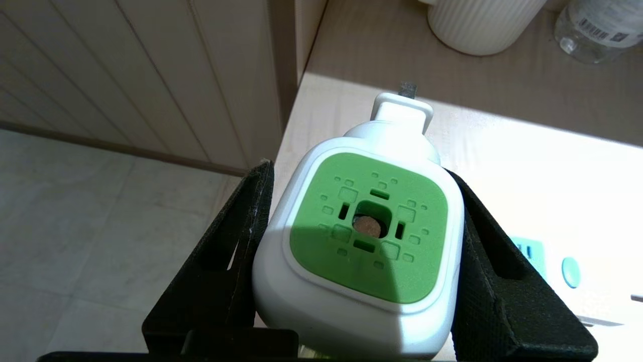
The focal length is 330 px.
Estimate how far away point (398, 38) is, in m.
0.316
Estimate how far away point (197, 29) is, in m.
0.548
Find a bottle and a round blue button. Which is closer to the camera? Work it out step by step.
Bottle: pixel (599, 24), depth ≈ 28.2 cm
Round blue button: pixel (570, 264), depth ≈ 20.4 cm
Comparison: 20.4 < 28.2
Answer: round blue button
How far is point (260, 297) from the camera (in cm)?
7.3
